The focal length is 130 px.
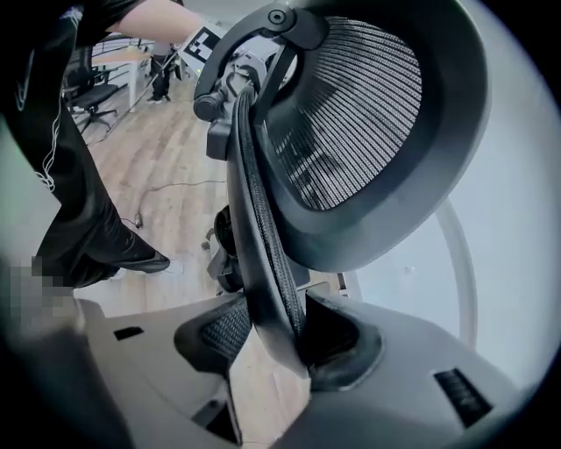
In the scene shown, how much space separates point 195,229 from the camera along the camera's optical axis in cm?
90.4

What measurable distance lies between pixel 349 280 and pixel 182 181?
2.107 meters

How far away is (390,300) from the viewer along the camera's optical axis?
0.998 m

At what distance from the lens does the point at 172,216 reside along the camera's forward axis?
83.4 centimetres

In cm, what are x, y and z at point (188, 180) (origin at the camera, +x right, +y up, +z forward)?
(-81.4, 39.7, 100.9)

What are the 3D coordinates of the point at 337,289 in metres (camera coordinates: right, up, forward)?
(0.757, -0.859, 1.567)

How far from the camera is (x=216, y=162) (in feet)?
4.086

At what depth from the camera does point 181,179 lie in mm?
968

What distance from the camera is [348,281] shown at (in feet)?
4.965

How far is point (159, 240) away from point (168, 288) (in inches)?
12.90

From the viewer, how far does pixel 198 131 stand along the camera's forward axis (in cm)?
126.1

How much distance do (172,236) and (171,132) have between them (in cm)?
122.5

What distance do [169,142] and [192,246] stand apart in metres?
1.155

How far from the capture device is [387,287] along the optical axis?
3.469 feet

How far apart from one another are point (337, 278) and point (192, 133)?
8.493ft

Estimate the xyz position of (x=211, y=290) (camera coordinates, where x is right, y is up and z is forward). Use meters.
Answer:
(-0.478, -0.458, 0.806)

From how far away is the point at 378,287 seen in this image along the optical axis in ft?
3.739
